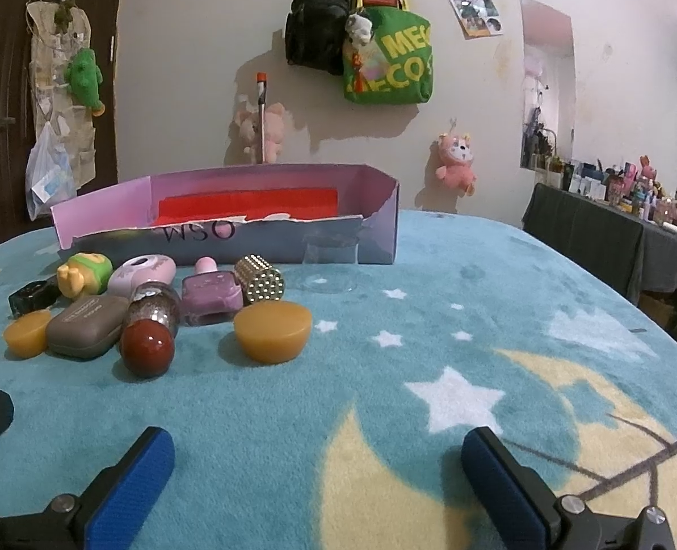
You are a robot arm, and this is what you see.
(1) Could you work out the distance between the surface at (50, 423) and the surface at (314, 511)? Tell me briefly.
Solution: About 11.8 cm.
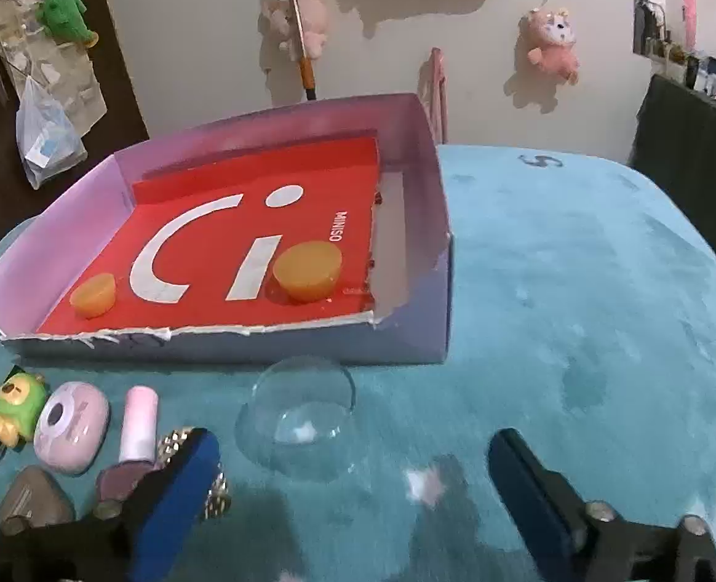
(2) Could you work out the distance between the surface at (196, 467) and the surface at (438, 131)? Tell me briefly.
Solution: About 122.2 cm.
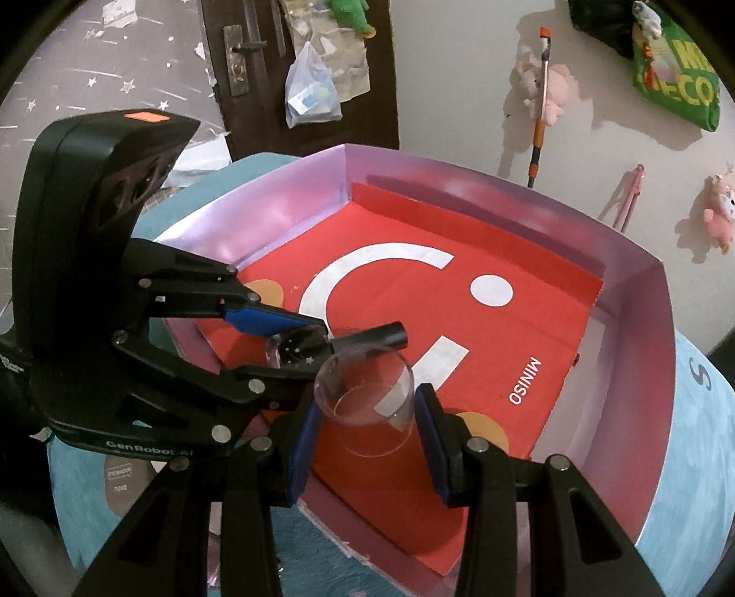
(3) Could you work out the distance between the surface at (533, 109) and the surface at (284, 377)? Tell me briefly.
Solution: About 102.5 cm.
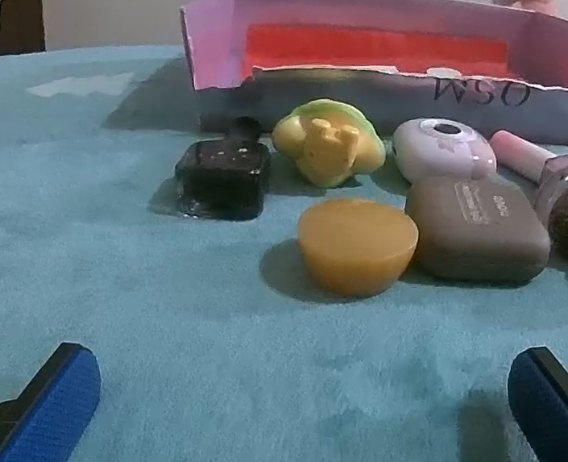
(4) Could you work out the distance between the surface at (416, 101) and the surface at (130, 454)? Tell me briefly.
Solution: About 21.9 cm.
